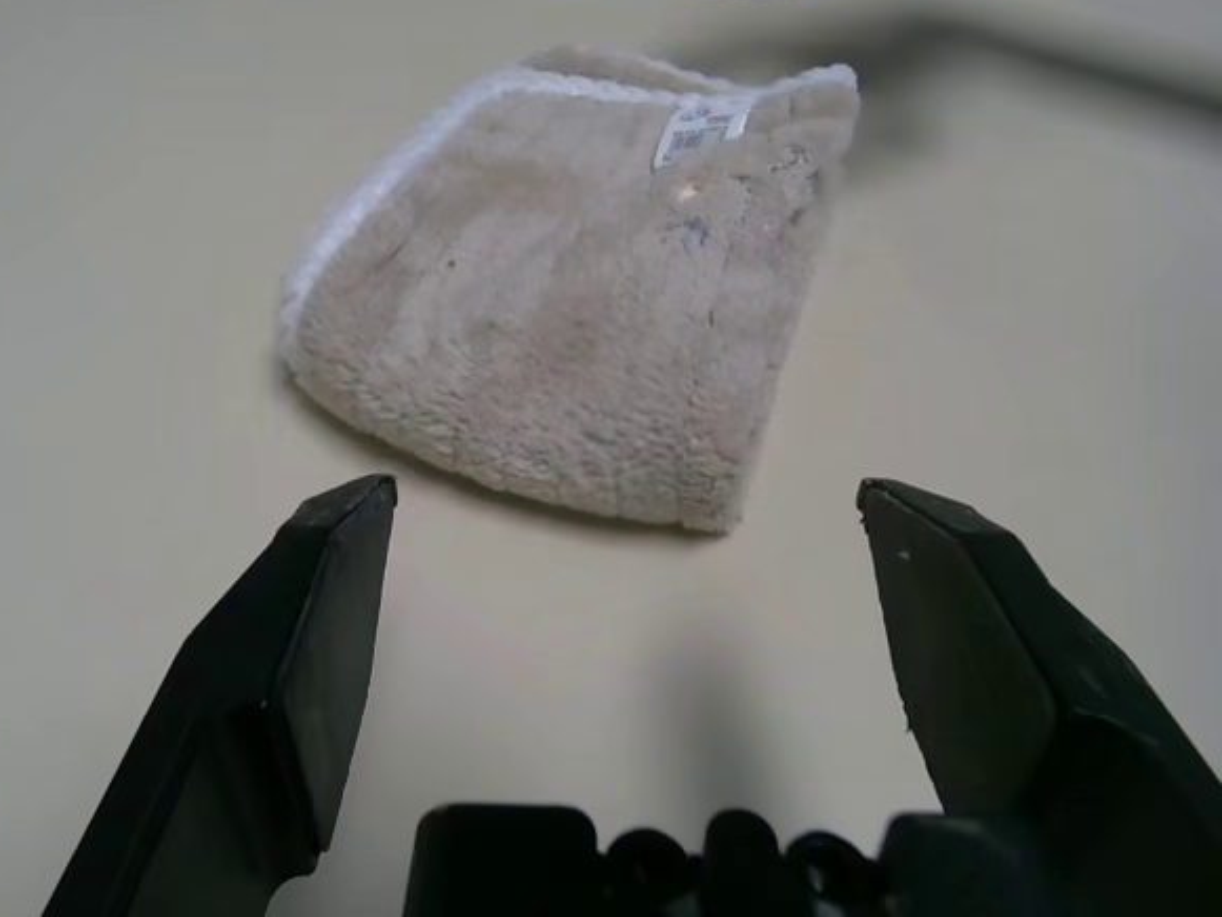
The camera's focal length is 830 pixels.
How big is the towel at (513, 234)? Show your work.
True size ≈ 12.4 cm
Edges: (356, 190), (797, 314)
Size in the image = √((797 − 356)² + (314 − 190)²) = 458 px
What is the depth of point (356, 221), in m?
0.222
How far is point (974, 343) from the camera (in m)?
0.252
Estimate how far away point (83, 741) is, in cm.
16.3
